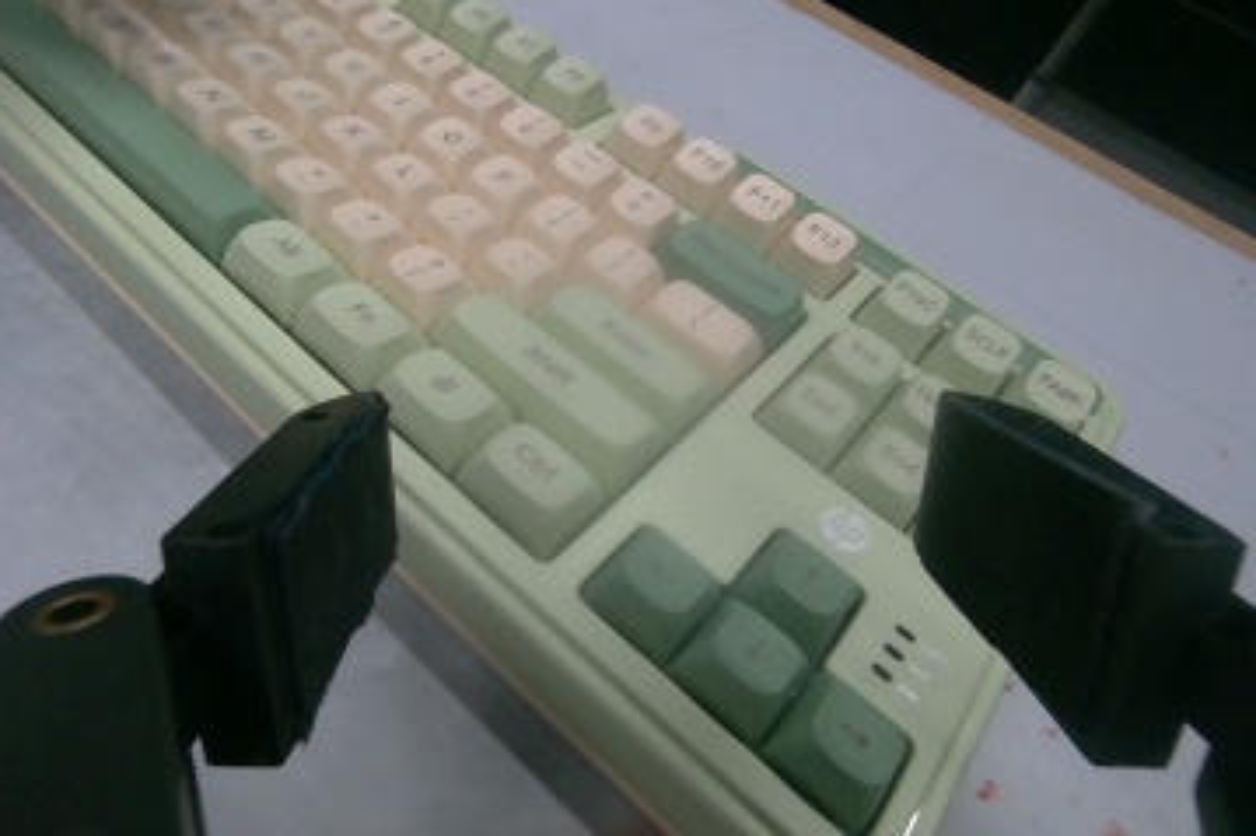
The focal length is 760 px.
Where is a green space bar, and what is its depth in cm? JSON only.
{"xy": [187, 183], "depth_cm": 16.1}
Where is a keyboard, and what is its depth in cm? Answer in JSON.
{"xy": [369, 190], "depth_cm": 17.7}
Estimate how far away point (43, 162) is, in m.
0.17
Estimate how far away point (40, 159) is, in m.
0.17
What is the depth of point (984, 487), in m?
0.09
